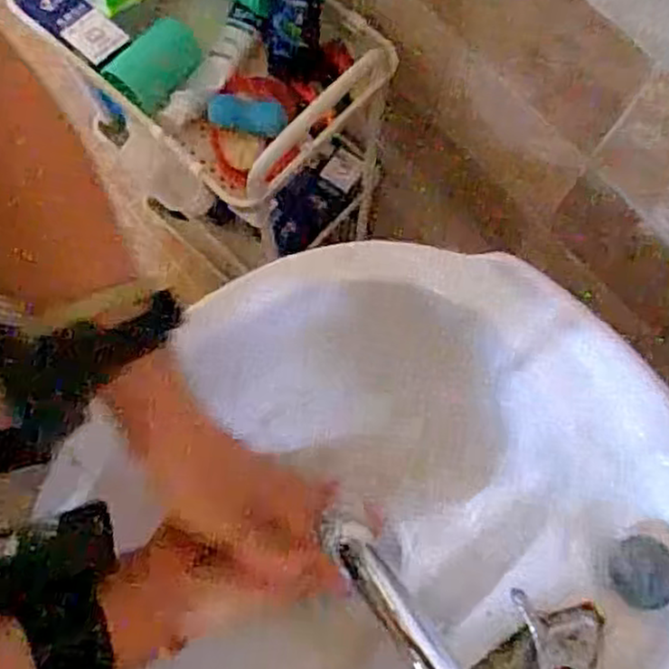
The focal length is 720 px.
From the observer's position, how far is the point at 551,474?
0.54 metres

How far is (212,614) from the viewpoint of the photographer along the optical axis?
425 mm

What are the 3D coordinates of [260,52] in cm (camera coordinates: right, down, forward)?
(-8.2, -31.6, 77.6)

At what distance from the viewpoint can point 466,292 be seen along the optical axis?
562 millimetres

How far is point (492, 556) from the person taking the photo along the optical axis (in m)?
0.53

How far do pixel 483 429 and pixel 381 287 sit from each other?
0.14 m

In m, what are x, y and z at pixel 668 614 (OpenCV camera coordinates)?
(0.211, 0.174, 0.473)

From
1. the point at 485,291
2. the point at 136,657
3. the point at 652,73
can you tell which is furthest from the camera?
the point at 485,291

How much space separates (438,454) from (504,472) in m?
0.05

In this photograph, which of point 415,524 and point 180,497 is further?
point 415,524

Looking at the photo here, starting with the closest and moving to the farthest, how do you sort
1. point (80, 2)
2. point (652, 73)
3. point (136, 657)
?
point (136, 657)
point (652, 73)
point (80, 2)

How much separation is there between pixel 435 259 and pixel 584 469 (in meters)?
0.19

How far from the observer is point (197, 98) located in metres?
0.73

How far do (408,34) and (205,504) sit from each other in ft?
1.68

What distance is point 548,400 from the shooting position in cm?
54.5

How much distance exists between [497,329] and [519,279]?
4.2cm

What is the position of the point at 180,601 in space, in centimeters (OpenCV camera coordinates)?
(-8.4, 14.4, 41.9)

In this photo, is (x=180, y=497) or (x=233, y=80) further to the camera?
(x=233, y=80)

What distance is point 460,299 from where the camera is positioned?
565mm

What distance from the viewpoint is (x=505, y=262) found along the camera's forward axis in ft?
1.79

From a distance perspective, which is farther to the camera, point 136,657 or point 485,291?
point 485,291

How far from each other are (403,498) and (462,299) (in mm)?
159

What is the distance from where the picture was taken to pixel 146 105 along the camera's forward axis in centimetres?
72.7
